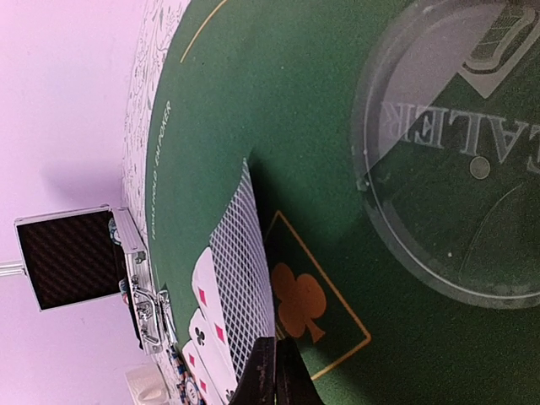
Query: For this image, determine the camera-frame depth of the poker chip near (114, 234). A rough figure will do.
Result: approx. 46 centimeters
